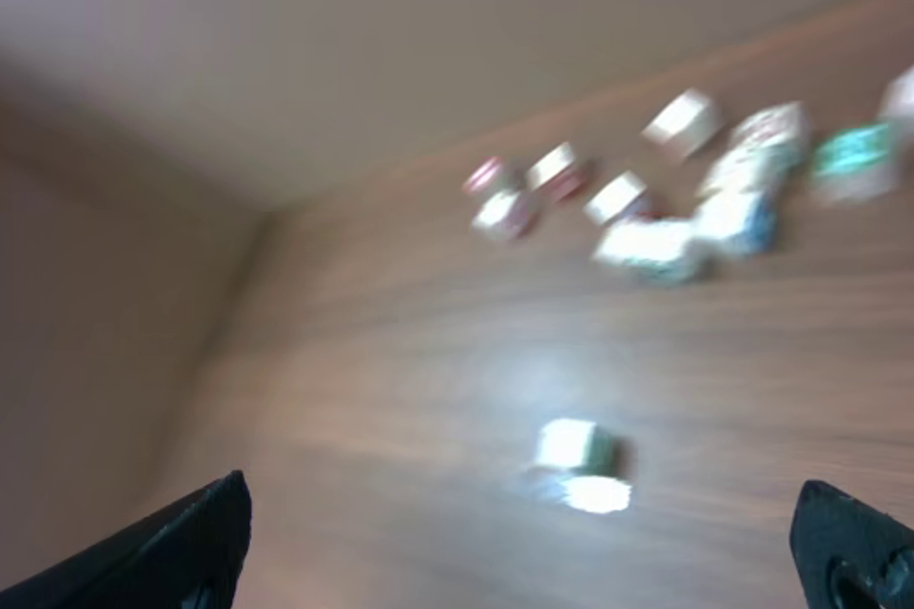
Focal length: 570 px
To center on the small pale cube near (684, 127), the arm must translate right.
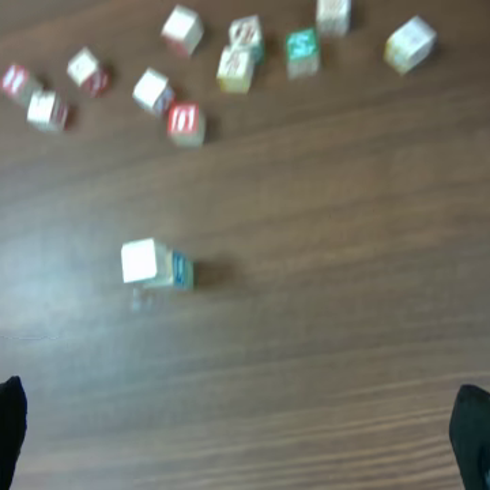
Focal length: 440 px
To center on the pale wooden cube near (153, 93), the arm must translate left.
